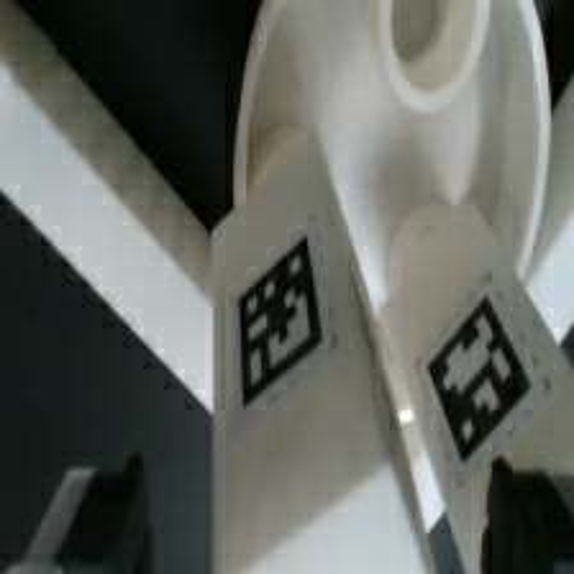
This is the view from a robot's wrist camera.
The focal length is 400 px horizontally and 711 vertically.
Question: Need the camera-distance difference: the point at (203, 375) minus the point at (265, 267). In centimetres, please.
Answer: 3.9

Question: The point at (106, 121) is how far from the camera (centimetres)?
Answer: 14.0

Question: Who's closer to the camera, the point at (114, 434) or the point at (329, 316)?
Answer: point at (329, 316)

